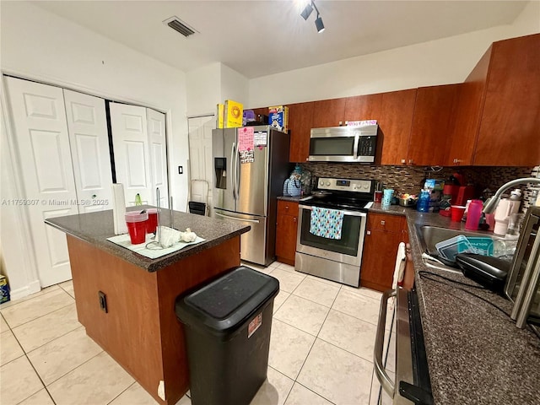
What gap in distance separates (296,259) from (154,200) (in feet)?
7.19

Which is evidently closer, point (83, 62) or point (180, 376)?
point (180, 376)

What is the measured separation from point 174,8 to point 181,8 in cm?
7

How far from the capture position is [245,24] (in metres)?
2.09

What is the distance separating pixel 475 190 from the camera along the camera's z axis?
2.10 metres

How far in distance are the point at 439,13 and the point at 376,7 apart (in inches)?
22.8

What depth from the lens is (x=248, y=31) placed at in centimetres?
220

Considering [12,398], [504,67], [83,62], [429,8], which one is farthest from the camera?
[83,62]

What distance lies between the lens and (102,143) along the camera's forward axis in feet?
8.07

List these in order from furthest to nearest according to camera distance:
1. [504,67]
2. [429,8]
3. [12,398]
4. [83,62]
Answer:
1. [83,62]
2. [429,8]
3. [504,67]
4. [12,398]

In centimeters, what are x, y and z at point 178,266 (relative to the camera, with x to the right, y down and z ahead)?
(-46, 32, 106)

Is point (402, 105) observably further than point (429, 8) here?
Yes

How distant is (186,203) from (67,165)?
1522 millimetres

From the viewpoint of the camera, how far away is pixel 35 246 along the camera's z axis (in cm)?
212

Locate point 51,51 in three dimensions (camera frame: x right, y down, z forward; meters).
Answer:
(-2.08, -1.45, 2.03)

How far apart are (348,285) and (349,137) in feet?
5.52

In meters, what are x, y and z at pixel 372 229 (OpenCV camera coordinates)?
(1.08, 0.28, 2.23)

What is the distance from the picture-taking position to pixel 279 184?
9.15ft

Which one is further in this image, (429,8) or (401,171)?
(401,171)

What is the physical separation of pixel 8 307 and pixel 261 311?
2518 millimetres

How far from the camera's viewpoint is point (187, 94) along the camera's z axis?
10.6 ft

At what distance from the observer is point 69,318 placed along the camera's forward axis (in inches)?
71.7

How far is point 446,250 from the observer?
117 cm
